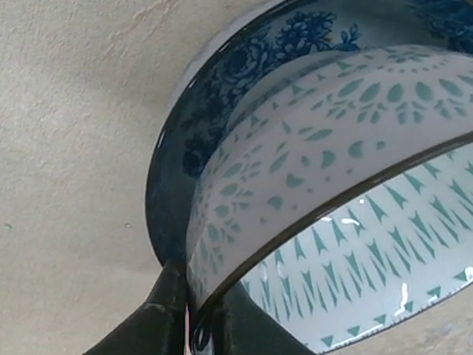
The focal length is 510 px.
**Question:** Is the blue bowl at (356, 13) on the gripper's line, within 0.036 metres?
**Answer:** no

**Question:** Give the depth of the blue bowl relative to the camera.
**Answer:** Measured from the camera, the blue bowl is 0.119 metres away.

